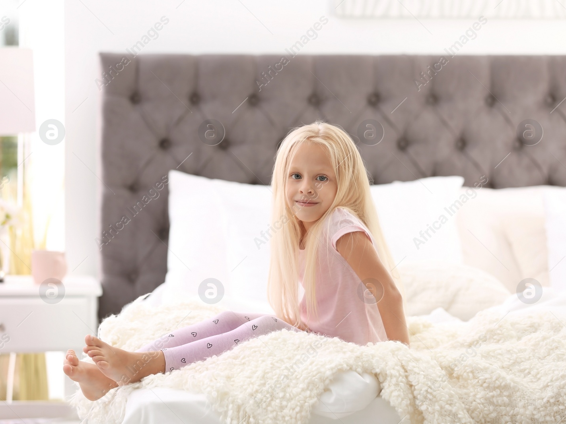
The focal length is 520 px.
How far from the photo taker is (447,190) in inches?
67.7

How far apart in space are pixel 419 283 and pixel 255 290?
45 centimetres

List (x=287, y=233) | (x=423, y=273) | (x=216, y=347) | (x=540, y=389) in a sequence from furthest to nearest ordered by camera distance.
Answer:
1. (x=423, y=273)
2. (x=287, y=233)
3. (x=216, y=347)
4. (x=540, y=389)

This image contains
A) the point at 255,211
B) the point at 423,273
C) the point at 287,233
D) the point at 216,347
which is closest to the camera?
the point at 216,347

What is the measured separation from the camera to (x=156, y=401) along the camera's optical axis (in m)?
0.73

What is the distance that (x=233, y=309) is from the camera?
1223 millimetres

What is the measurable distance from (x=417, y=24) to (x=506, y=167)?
2.07ft

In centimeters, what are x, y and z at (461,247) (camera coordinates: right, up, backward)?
(58, -12, -169)

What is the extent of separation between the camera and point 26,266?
1970mm

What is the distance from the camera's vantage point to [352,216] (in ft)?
3.36

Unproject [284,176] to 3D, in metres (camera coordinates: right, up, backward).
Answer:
(0.00, 0.08, -1.09)

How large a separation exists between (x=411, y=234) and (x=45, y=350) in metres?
1.14

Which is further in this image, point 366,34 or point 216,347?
point 366,34

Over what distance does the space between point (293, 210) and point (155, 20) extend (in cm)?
113

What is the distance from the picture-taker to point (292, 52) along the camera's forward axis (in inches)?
74.6

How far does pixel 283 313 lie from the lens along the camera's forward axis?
1.11 metres

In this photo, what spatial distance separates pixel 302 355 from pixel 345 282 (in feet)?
0.82

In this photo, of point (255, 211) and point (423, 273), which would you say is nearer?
point (423, 273)

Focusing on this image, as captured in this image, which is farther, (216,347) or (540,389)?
(216,347)

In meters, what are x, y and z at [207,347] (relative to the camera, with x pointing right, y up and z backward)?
(-0.13, -0.23, -0.89)

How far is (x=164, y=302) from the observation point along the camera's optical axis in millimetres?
1312

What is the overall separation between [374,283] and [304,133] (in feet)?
1.09

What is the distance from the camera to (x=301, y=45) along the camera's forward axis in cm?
192
